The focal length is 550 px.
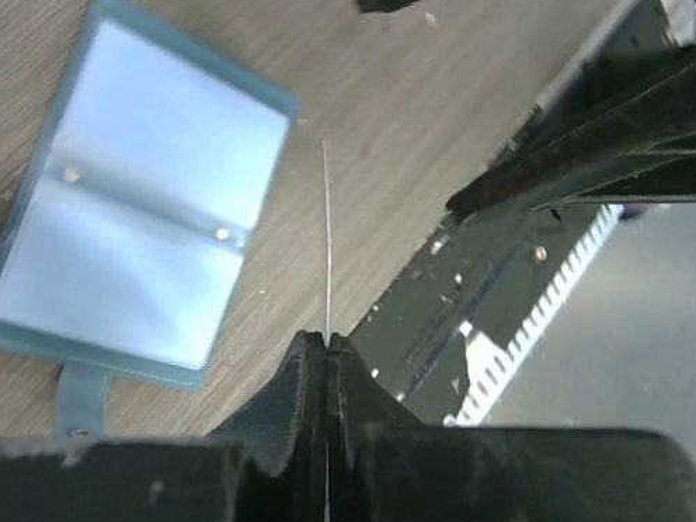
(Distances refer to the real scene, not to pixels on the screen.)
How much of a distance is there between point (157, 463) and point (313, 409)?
0.190ft

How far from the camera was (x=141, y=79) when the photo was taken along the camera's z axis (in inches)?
9.52

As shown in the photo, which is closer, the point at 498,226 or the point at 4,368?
the point at 4,368

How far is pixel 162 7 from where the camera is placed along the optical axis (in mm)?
252

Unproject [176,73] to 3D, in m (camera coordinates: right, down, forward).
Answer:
(-0.078, -0.085, 0.251)

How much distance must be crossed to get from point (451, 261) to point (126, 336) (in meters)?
0.204

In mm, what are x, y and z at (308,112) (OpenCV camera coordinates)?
(-21, -79, 296)

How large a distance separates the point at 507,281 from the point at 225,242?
209mm

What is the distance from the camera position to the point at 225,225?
267mm

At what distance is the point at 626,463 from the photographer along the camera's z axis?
33mm

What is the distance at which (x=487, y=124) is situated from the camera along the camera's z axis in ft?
1.204

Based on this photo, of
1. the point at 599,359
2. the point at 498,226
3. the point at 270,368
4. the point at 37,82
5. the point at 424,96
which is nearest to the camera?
the point at 37,82

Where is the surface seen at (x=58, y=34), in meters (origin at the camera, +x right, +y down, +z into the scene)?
(-0.123, -0.096, 0.231)

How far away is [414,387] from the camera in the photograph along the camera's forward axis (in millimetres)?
349

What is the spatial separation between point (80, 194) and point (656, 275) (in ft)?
1.519

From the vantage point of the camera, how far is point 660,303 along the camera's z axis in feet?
1.619

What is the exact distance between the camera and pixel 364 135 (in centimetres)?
31.6

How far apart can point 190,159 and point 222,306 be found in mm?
72

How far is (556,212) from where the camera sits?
1.333 feet

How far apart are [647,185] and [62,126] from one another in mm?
215

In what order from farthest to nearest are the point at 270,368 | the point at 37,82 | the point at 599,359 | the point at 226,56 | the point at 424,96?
the point at 599,359 → the point at 424,96 → the point at 270,368 → the point at 226,56 → the point at 37,82

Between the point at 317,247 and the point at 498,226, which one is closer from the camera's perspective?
the point at 317,247

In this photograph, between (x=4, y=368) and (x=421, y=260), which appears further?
(x=421, y=260)
